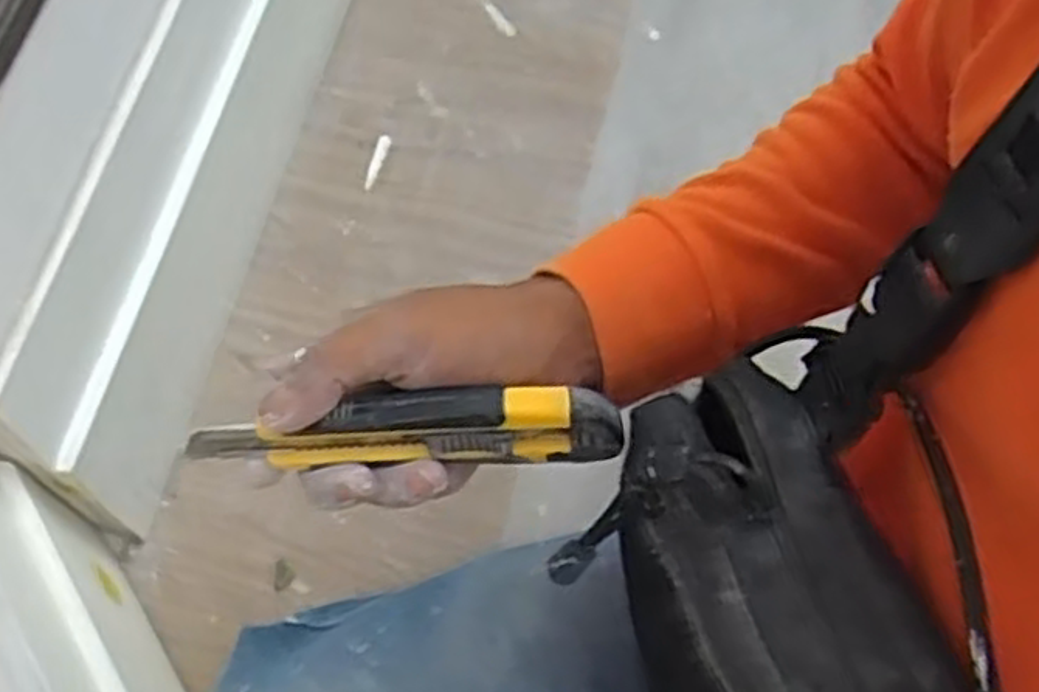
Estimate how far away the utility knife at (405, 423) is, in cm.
39.4
